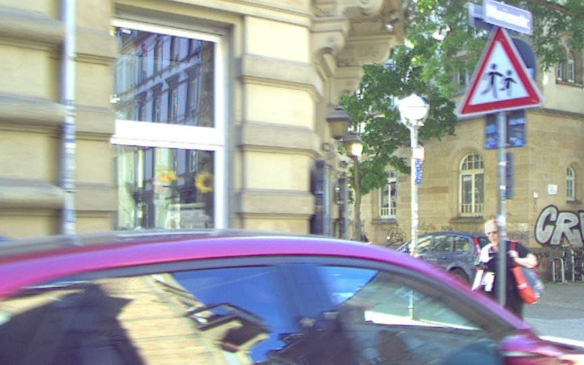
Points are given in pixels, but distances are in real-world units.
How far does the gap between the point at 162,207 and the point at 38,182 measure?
893 centimetres

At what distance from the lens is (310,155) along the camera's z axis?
7.78 meters

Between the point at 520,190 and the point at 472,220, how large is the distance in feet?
6.74

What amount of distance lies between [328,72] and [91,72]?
4.43 meters

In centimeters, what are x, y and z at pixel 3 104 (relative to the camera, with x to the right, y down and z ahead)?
(-228, -59, 513)

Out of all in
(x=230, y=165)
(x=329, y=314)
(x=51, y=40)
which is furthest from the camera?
(x=230, y=165)

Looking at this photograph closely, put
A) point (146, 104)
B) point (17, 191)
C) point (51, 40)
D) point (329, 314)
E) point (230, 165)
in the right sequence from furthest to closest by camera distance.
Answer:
point (146, 104) > point (230, 165) > point (51, 40) > point (17, 191) > point (329, 314)

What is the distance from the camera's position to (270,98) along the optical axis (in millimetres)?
7061

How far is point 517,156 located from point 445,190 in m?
3.06

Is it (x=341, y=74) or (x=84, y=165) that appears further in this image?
(x=341, y=74)

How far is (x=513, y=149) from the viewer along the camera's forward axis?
21798 millimetres

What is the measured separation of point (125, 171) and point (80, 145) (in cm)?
1044

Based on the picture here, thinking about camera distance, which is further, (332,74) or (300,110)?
(332,74)

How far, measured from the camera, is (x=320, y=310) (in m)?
3.58

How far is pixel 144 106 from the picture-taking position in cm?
1000

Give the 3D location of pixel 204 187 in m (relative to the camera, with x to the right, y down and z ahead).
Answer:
(-0.98, 0.06, 7.37)

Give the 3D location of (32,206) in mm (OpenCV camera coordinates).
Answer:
(-2148, 192, 5361)

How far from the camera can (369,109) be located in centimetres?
2271

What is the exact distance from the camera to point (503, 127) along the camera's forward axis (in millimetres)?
22226

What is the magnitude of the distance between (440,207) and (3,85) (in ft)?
66.9

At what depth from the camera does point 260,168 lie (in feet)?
22.7

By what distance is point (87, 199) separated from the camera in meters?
5.78

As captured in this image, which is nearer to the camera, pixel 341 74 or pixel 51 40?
pixel 51 40
